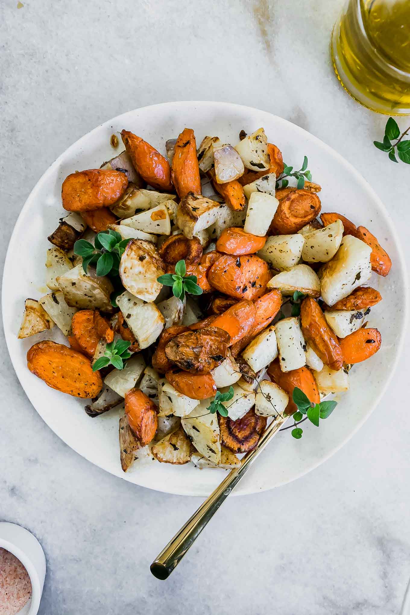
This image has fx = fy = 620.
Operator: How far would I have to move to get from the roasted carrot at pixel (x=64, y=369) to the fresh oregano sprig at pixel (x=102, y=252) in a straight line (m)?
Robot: approx. 0.087 m
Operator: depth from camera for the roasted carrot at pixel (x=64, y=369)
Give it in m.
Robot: approx. 0.431 m
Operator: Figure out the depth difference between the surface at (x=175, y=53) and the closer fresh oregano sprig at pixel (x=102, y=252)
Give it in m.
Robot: approx. 0.086 m
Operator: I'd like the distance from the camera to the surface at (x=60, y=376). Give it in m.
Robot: approx. 0.433 m
